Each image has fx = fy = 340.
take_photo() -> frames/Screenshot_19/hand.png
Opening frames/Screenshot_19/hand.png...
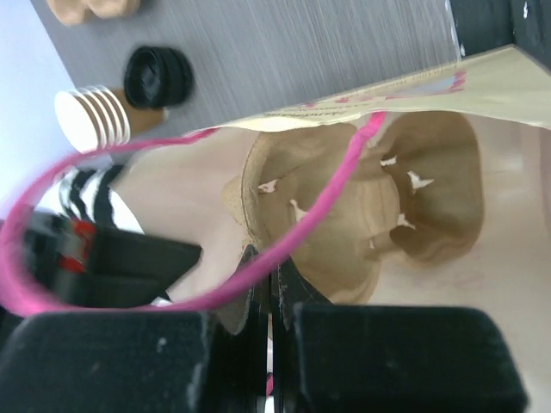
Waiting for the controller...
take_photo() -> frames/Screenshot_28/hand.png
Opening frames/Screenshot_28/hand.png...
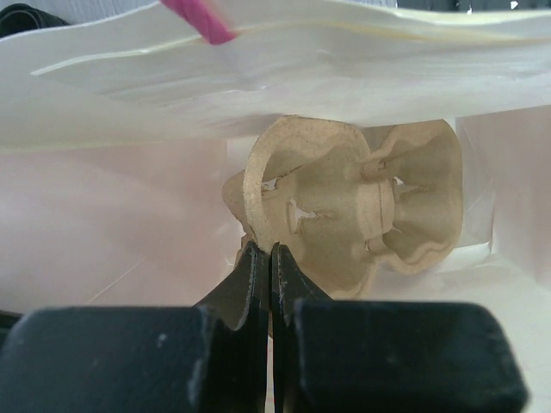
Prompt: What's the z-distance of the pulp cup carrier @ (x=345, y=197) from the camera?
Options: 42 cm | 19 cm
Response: 19 cm

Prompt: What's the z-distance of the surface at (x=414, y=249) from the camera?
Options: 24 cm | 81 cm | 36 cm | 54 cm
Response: 24 cm

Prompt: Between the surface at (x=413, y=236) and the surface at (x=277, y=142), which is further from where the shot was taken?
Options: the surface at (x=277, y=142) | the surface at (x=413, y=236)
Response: the surface at (x=413, y=236)

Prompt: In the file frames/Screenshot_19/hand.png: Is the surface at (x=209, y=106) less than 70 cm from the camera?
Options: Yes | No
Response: Yes

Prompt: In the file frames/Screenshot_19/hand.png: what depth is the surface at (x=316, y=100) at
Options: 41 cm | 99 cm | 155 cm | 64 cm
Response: 41 cm

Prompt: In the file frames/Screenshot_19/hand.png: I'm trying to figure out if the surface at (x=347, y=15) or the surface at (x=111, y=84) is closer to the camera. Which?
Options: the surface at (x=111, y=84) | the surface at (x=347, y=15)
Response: the surface at (x=347, y=15)

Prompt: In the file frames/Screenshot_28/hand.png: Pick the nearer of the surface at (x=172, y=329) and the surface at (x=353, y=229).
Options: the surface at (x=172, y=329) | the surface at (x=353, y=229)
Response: the surface at (x=172, y=329)

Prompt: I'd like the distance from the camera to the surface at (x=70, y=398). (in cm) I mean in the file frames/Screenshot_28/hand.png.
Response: 3 cm

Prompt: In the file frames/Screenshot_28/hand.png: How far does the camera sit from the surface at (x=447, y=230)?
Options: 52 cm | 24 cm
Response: 24 cm

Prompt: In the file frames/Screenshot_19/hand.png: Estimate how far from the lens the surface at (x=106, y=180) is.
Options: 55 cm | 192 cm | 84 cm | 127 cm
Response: 55 cm

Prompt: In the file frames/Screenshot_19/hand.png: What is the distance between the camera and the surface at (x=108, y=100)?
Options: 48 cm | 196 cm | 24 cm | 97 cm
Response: 48 cm

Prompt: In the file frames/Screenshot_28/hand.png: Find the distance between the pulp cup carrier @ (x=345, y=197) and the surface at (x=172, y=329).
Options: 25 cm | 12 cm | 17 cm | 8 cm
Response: 17 cm

